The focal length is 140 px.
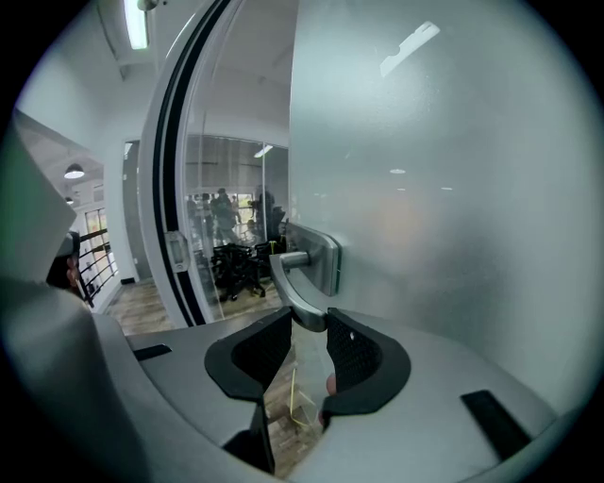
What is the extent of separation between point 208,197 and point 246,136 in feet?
4.36

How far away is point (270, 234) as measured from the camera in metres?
2.86

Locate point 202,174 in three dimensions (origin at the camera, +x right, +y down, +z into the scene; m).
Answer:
(-1.762, -1.124, 1.954)

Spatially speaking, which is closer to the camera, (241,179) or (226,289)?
(226,289)

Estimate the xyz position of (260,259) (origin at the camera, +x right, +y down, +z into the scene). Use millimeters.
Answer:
(-722, 301, 2118)

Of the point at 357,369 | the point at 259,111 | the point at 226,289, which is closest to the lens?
the point at 357,369

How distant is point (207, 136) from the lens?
5.960 feet

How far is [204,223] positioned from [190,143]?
1343mm

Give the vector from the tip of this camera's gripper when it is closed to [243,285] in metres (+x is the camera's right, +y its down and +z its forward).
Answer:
(-0.813, 0.526, 1.584)

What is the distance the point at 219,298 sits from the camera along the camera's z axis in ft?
5.04

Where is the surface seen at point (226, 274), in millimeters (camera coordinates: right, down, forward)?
(-1062, 448, 1718)

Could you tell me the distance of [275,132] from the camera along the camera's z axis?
243.0 centimetres

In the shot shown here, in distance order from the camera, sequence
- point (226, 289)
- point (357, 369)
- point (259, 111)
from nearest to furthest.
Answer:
point (357, 369), point (226, 289), point (259, 111)

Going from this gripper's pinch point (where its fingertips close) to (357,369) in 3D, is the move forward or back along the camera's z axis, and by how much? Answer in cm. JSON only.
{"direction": "back", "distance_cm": 4.6}

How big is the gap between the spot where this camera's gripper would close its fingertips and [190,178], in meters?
2.71

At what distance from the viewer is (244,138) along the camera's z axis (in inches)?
84.84

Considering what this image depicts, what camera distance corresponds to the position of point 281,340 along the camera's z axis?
3.33 inches

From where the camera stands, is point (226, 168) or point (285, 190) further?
point (285, 190)

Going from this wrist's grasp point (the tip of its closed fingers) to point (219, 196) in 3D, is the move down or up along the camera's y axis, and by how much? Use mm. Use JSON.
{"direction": "up", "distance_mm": 821}

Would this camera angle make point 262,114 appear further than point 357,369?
Yes

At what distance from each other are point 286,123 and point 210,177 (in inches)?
75.45

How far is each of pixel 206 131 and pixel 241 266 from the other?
7.702 ft

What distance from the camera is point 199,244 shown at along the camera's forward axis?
2.09m

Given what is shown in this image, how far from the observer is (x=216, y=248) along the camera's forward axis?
78.23 inches

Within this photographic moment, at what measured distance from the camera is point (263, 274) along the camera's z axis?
6.349ft

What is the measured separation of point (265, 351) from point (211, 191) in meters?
2.75

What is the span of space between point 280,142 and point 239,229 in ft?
6.38
